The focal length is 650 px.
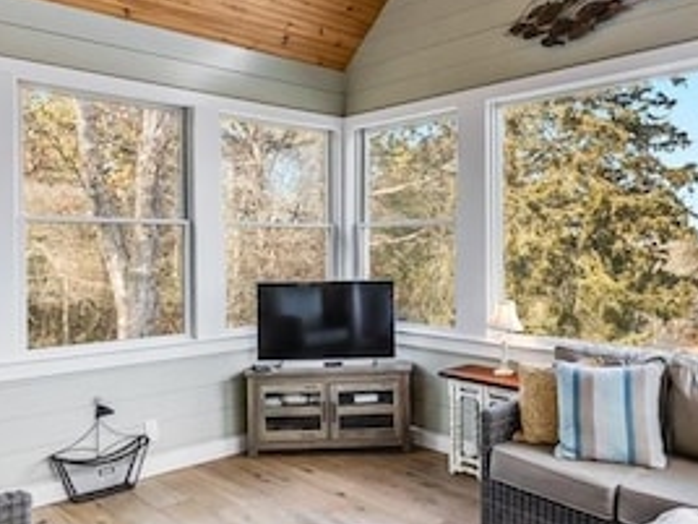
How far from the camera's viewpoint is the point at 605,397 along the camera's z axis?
2.76 metres

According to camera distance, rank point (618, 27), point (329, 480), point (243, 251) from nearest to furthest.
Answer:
point (618, 27), point (329, 480), point (243, 251)

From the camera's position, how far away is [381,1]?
4965 millimetres

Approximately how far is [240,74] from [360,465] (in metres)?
2.87

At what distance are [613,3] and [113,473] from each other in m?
4.05

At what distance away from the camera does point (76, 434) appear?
4227 mm

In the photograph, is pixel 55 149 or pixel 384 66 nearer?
pixel 55 149

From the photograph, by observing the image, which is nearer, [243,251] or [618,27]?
[618,27]

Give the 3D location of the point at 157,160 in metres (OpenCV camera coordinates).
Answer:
(-1.23, -0.69, 4.63)

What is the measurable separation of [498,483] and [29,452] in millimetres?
2696

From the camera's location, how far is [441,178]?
469 cm

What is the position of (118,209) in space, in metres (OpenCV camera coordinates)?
(-1.42, -0.34, 4.47)

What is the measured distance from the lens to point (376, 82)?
510cm

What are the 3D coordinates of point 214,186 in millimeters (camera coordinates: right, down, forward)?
(-882, -534, 4741)

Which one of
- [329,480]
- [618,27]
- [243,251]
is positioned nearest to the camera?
[618,27]

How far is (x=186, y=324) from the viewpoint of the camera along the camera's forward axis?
472 cm

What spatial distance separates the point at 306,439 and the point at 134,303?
1.46 metres

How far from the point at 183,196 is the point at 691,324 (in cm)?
336

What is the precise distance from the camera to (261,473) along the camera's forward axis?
4.36 m

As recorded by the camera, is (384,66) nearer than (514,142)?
No

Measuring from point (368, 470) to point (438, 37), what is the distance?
2.99 metres

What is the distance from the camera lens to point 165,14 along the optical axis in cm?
444

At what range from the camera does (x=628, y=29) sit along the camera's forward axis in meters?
3.41
